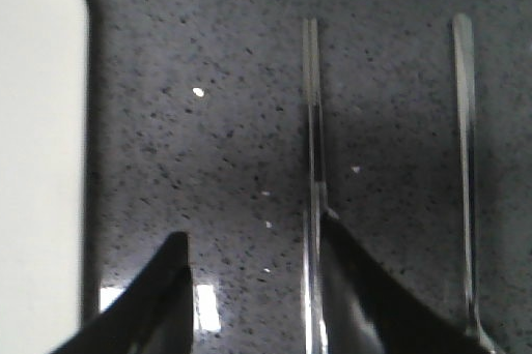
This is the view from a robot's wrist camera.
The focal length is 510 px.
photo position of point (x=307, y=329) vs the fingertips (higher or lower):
lower
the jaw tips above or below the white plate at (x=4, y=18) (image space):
below
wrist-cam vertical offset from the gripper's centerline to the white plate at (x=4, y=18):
up 3.5cm
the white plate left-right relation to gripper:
left
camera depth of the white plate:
23.0cm
